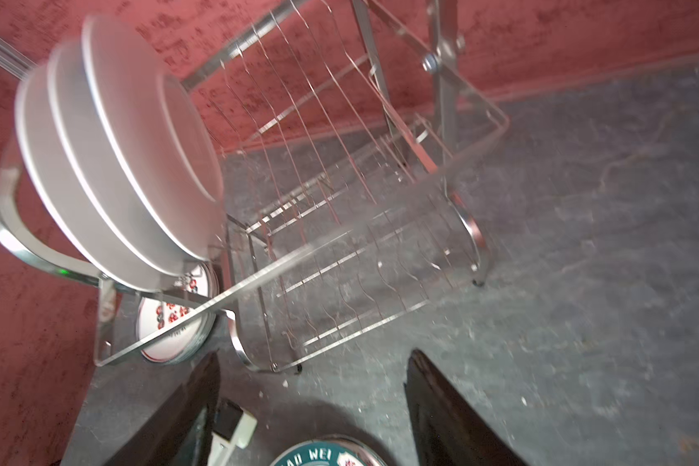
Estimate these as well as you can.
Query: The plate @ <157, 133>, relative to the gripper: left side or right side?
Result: Looks like left.
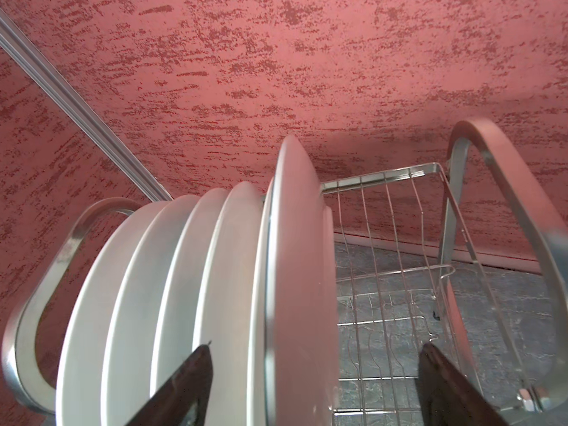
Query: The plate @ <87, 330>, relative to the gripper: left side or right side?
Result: Looks like left.
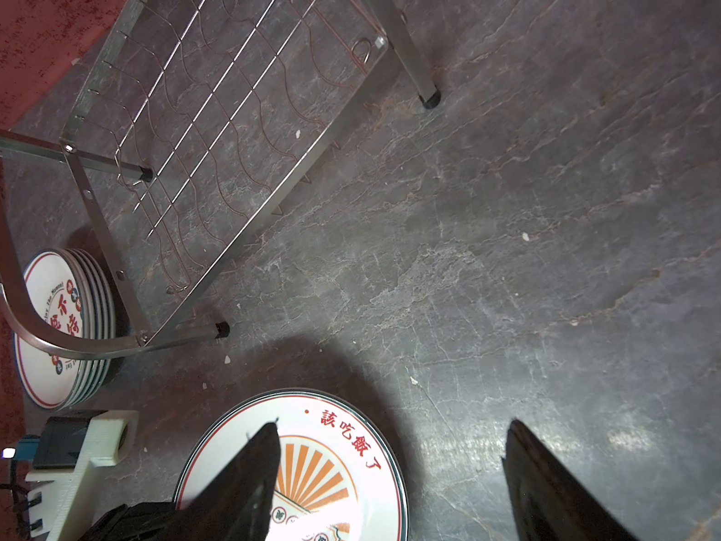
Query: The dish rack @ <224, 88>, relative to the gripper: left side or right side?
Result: Looks like left.
